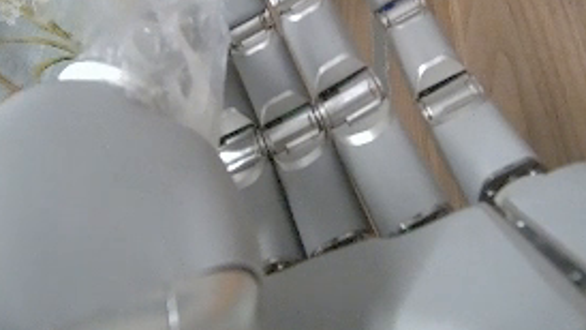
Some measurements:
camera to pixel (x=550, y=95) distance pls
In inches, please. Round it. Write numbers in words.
nine inches
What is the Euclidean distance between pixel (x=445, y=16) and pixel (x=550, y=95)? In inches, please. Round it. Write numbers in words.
four inches
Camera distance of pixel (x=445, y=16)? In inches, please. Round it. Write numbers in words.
twelve inches
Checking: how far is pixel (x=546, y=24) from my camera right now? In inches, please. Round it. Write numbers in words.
ten inches
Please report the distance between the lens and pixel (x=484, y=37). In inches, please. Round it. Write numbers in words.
eleven inches
